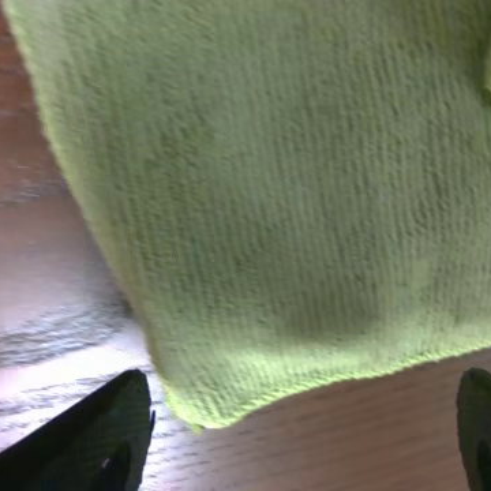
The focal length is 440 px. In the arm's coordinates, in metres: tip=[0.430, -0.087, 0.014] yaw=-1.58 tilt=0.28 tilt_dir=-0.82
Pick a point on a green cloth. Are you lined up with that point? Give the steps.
Green cloth: at (397, 183)
Spot straight below the gripper: (284, 371)
Gap right in the image ≈ 0.023 m
Gap up in the image ≈ 0.047 m
Image right, in the arm's axes = (cos(yaw), sin(yaw)) = (cos(-1.58), sin(-1.58)) = (-0.009, -1.000)
Image up, in the arm's axes = (-sin(yaw), cos(yaw)) = (1.000, -0.009)
Move = gap right * image right + gap up * image up = 0.023 * (-0.009, -1.000) + 0.047 * (1.000, -0.009) = (0.047, -0.023) m
Target = tip + move = (0.430, -0.087) + (0.047, -0.023) = (0.477, -0.110) m
Distance to move = sqrt(0.047^2 + (-0.023)^2) = 0.052 m
Lined up (within 0.02 m)? 0.052 >= 0.02, so no
